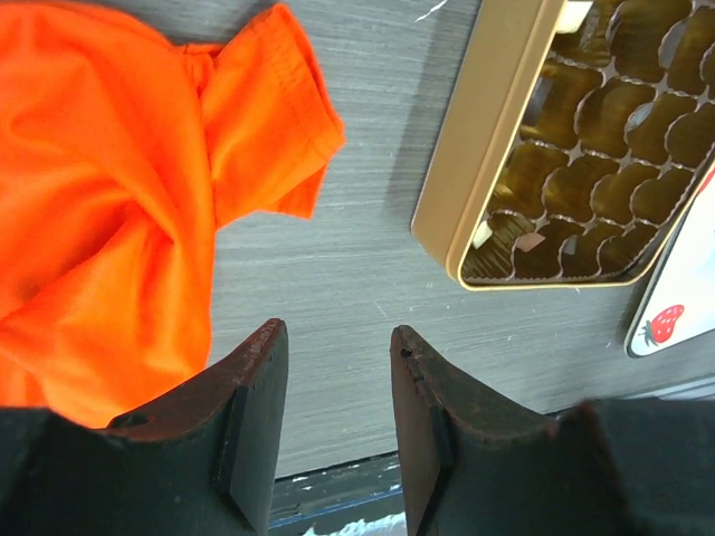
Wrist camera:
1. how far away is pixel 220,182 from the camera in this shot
I'd say 9.5 inches.
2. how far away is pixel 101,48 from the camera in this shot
I'd say 7.4 inches.
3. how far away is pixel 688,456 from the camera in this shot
I'd say 1.3 inches.
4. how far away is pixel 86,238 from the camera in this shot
I'd say 8.6 inches.
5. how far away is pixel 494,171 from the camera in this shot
I'd say 10.0 inches.
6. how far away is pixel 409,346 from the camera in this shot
I'd say 4.5 inches.
